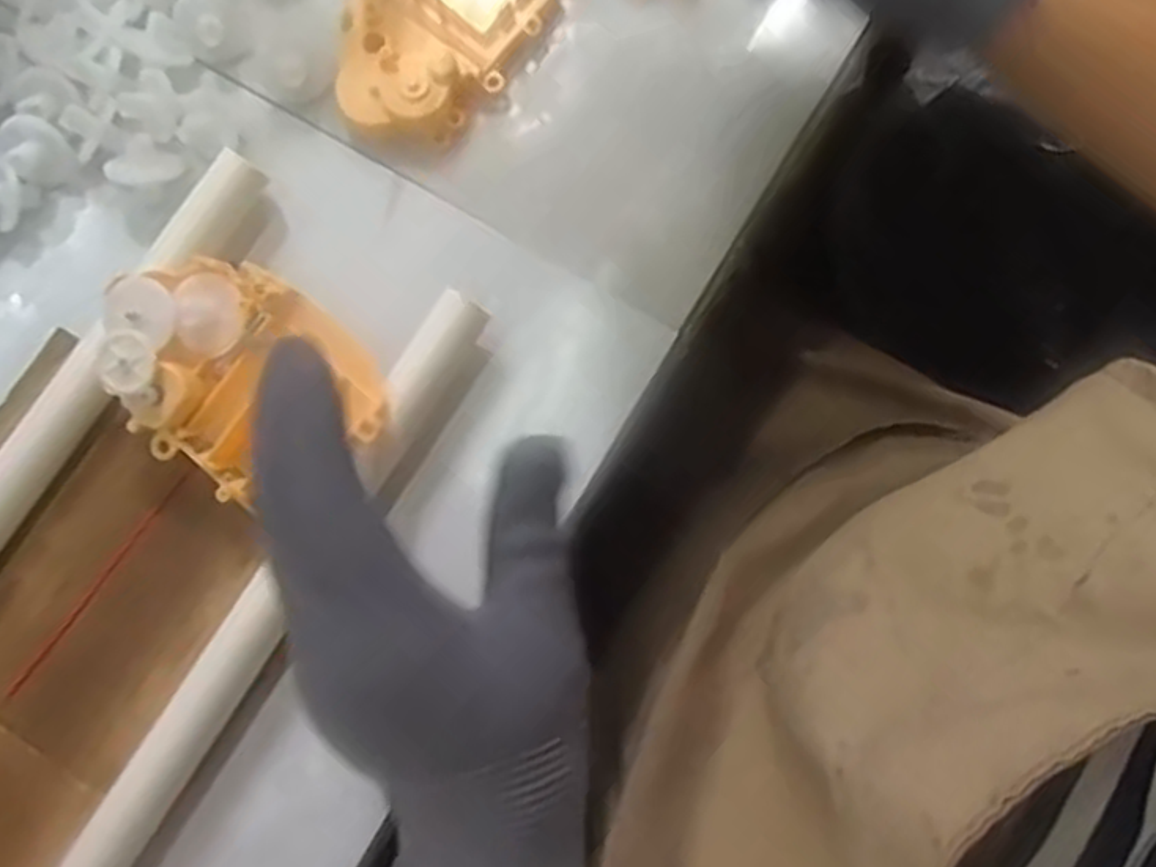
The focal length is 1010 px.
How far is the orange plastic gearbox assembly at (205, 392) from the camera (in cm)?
35.5
